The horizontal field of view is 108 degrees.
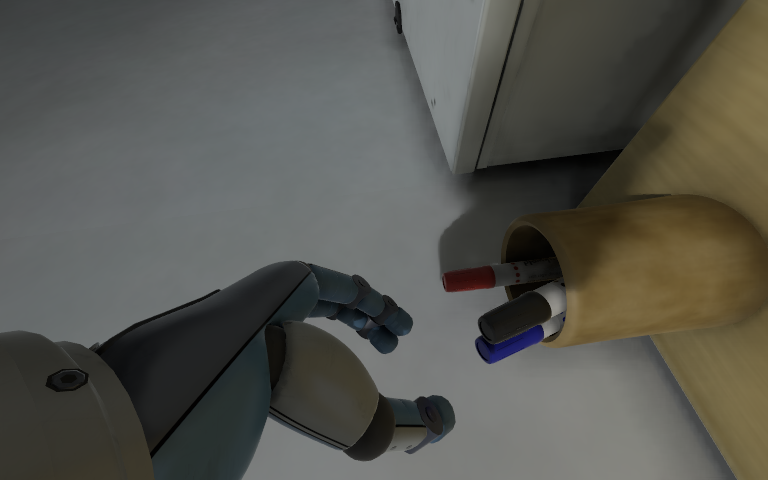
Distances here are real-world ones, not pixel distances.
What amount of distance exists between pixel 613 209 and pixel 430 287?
149 millimetres

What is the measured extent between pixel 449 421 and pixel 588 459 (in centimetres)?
15.8

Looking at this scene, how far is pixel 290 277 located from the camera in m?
0.101

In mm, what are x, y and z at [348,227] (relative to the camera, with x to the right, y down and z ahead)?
(-39, -14, 310)

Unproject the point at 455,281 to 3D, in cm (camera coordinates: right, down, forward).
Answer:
(5.2, 3.0, 20.5)

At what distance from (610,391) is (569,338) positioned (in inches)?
4.28

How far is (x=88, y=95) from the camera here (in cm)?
50.2

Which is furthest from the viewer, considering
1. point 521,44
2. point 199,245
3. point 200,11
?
point 200,11

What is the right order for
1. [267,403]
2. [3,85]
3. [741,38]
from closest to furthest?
[267,403], [741,38], [3,85]

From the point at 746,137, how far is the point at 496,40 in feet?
0.494

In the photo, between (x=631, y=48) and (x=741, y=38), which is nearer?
(x=741, y=38)

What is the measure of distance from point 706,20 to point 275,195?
406 mm

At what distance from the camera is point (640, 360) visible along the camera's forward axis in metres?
0.223

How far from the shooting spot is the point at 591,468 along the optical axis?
19.0cm

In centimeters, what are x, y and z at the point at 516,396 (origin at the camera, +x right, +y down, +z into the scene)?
(10.1, 11.9, 21.5)

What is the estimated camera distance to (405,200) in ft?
1.069

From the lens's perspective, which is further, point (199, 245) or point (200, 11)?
point (200, 11)

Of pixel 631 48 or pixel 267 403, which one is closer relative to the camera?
pixel 267 403

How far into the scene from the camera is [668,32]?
0.209 m

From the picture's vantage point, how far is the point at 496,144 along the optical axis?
0.920 feet

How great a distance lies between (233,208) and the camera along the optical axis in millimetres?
336

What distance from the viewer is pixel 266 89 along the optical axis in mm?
475

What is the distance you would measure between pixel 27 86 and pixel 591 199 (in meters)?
0.947
